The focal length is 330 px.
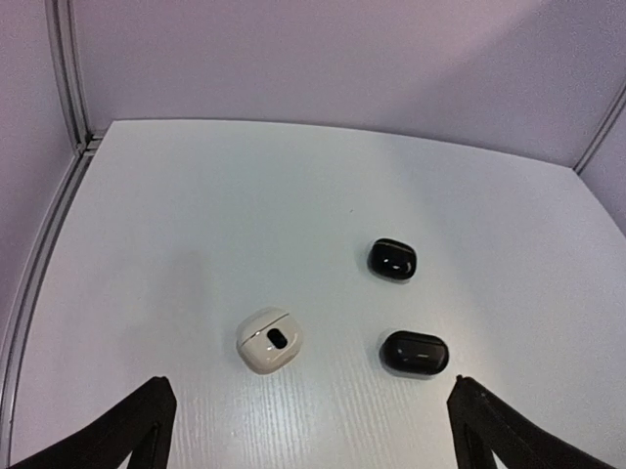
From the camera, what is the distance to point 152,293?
295 millimetres

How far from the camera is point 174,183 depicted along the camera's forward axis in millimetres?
399

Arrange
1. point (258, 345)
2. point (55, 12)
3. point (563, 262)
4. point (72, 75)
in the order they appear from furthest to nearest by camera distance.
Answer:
point (563, 262) → point (72, 75) → point (55, 12) → point (258, 345)

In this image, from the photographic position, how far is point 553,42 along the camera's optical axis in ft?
1.531

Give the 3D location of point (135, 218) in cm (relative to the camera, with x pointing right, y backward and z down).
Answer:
(-20.2, -35.0, -1.2)

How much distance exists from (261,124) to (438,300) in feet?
1.236

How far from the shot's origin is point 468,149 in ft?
2.046

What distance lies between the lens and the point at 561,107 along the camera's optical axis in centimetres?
59.7

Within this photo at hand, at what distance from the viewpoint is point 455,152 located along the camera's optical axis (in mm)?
597

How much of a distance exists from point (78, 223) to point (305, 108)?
38.5 centimetres

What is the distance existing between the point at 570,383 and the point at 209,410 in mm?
413

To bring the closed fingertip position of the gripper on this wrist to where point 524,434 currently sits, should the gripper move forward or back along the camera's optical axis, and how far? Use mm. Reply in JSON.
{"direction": "back", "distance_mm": 35}

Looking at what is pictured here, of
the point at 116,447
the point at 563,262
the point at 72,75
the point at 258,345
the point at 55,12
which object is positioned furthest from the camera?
the point at 563,262

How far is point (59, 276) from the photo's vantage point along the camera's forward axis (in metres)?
0.279

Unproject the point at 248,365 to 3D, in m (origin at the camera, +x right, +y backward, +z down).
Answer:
(-0.053, -0.268, 0.118)

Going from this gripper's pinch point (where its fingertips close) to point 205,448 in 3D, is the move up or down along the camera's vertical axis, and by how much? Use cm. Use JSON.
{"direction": "down", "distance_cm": 11.9}

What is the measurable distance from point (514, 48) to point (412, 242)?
43.7 cm

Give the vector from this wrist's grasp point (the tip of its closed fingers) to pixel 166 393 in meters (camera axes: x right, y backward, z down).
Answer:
(-0.047, -0.001, 0.001)

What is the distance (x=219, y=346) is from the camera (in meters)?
0.275

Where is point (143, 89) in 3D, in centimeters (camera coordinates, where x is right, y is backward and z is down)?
(-25.8, -44.2, -21.6)

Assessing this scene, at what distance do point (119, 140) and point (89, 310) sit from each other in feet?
0.935

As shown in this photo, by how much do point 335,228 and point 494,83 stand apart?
1.475 feet

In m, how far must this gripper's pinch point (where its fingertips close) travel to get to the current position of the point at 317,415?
0.187

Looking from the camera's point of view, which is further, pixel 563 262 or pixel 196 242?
pixel 563 262

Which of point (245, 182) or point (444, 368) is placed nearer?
point (444, 368)

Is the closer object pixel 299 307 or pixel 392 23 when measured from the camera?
pixel 299 307

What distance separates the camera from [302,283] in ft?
1.103
